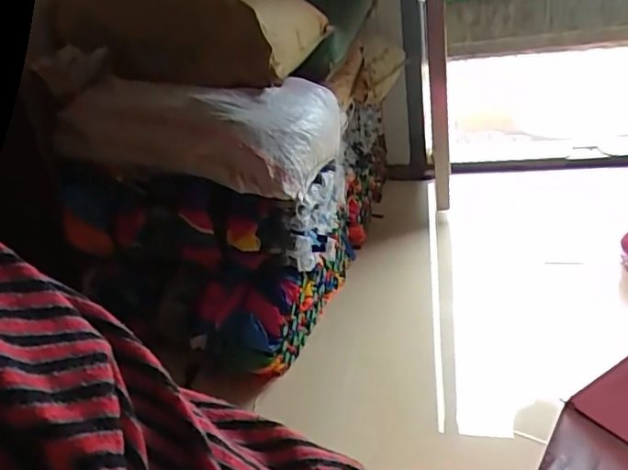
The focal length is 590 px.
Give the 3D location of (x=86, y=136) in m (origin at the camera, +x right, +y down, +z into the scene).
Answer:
(-0.472, -0.205, 1.231)

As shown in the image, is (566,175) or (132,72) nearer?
(132,72)

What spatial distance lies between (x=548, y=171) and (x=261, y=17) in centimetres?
150.0

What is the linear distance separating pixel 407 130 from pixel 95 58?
111.1 cm

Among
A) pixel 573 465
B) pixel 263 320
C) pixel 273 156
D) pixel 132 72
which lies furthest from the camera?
pixel 132 72

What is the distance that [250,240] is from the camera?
4.131ft

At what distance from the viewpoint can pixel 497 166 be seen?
2232mm

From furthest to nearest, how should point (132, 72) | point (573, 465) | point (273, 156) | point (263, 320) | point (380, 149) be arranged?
point (380, 149) → point (132, 72) → point (263, 320) → point (273, 156) → point (573, 465)

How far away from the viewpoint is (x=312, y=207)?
1.263 m

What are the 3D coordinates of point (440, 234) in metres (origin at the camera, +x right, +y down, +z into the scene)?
(0.419, -0.002, 1.968)

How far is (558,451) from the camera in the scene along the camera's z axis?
0.480m

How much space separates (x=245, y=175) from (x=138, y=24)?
0.495 metres

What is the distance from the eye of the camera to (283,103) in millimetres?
1193

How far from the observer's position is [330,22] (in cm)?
135.1

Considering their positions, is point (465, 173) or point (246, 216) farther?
point (465, 173)

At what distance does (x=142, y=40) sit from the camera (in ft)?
4.437

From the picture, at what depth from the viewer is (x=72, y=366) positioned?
211mm

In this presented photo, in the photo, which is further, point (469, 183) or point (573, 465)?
point (469, 183)

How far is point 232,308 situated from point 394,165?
116.5 centimetres

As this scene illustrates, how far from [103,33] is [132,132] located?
1.086 feet

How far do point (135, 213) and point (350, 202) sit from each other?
66.3 centimetres

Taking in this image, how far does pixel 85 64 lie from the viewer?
128.8cm

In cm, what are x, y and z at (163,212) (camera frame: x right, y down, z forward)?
(-33.4, -5.0, 131.7)
